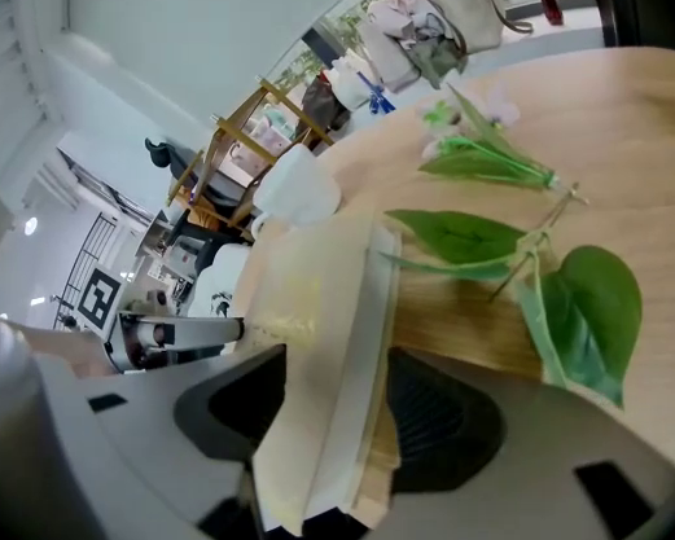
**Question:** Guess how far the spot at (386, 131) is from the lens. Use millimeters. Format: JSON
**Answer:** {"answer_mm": 266}

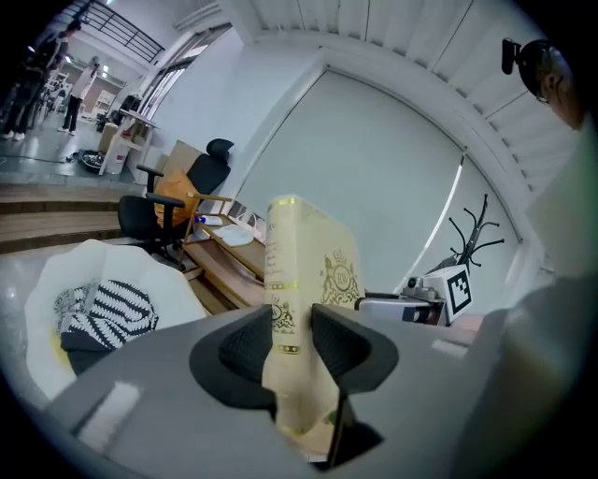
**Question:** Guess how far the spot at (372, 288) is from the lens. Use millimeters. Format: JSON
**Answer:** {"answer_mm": 1129}

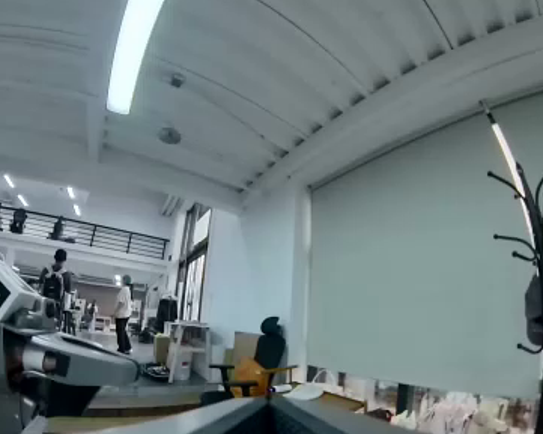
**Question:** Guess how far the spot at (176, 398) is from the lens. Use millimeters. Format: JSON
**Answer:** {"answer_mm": 1810}

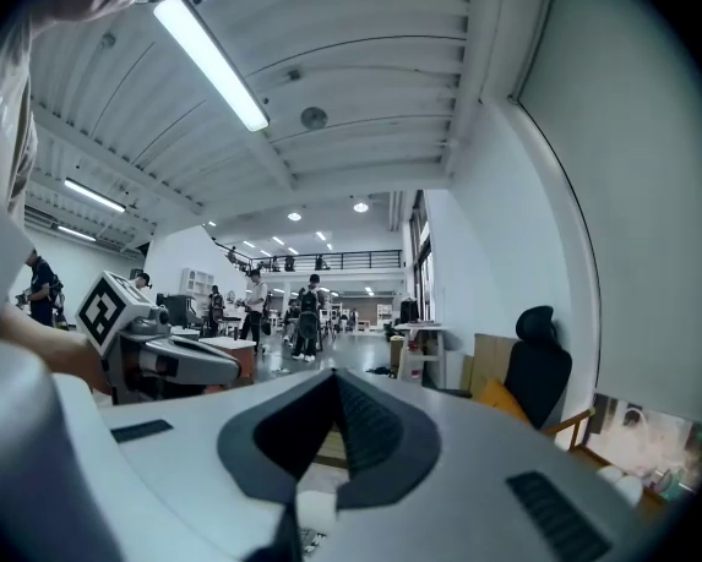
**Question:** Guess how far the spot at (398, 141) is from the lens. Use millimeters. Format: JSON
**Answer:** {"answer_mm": 1691}

